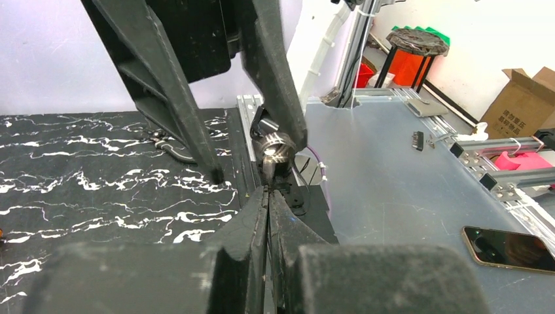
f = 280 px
Which one is deeper in the image, the spot at pixel <57, 126> or the spot at pixel <455, 51>?
1: the spot at pixel <455, 51>
2: the spot at pixel <57, 126>
Answer: 1
Calculate the distance from the spot at pixel <393, 299> to the spot at pixel <550, 149>.
1: 98.5 centimeters
2: 43.0 centimeters
3: 65.1 centimeters
4: 149.1 centimeters
Answer: 1
camera to the spot at pixel <550, 149> distance pls
1: 272.2 centimeters
2: 71.9 centimeters
3: 139.9 centimeters
4: 37.0 centimeters
Answer: 2
Is it more than 100 centimeters from the camera to the spot at pixel <451, 210>?
1: No
2: Yes
Answer: 1
which of the spot at pixel <419, 150> and the spot at pixel <179, 20> does the camera see from farther away
1: the spot at pixel <179, 20>
2: the spot at pixel <419, 150>
Answer: 2
How far off is the spot at pixel <393, 299> from whoever took this picture?
1: 2.0 centimeters
2: 1.3 centimeters
3: 0.9 centimeters
4: 3.0 centimeters
Answer: 4
What distance is there between the spot at pixel <455, 51> and the spot at pixel <57, 126>?
1: 273.6 centimeters
2: 546.9 centimeters
3: 1093.3 centimeters
Answer: 1
